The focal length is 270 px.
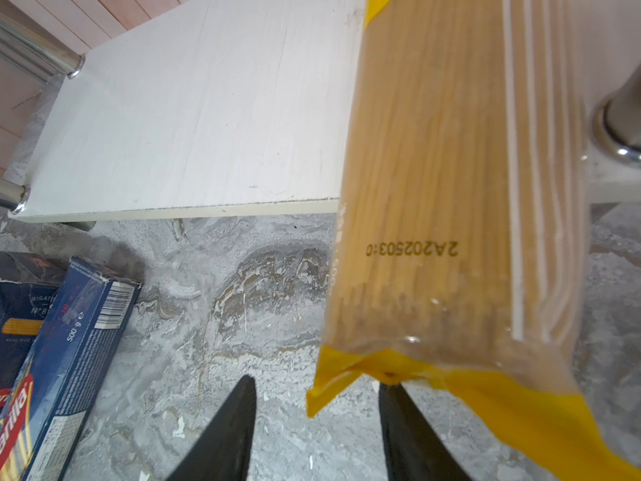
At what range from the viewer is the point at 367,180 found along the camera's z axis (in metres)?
0.103

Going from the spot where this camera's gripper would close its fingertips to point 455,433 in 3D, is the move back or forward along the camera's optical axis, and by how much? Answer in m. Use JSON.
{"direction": "forward", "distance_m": 0.046}

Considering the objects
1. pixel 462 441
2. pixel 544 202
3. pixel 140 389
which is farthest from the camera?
pixel 140 389

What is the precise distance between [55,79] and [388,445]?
32.37 inches

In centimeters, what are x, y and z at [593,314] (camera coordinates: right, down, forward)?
(13.5, 3.4, 13.4)

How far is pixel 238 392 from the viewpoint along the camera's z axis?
8.4 cm

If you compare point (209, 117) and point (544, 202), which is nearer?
point (544, 202)

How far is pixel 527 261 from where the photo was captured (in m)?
0.072

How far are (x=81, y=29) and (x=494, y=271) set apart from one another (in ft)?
2.481

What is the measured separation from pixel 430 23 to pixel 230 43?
16.1cm

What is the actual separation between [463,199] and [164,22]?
0.322 meters

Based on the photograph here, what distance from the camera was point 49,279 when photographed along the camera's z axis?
0.272m

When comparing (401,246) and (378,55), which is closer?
(401,246)

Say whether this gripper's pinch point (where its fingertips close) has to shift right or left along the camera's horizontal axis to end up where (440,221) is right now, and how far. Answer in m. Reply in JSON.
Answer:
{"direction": "right", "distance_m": 0.037}

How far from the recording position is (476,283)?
2.97 inches

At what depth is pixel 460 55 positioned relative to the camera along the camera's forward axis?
0.096 metres

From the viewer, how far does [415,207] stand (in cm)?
8.9

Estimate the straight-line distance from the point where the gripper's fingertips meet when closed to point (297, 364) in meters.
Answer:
0.094

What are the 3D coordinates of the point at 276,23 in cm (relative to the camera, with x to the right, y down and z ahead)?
(-3.1, -14.3, 18.7)

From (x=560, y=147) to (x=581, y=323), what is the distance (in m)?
0.101

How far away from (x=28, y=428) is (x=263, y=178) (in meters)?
0.276

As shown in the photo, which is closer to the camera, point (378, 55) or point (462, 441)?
point (378, 55)

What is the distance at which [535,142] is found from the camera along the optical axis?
0.263ft

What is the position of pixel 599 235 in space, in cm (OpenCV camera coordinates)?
(14.5, -0.3, 14.1)

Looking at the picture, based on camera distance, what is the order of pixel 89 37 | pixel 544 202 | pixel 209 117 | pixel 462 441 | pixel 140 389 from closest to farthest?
1. pixel 544 202
2. pixel 462 441
3. pixel 209 117
4. pixel 140 389
5. pixel 89 37

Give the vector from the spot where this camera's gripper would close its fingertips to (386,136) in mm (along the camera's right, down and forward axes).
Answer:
(25, -87, 8)

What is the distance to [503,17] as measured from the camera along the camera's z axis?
93 mm
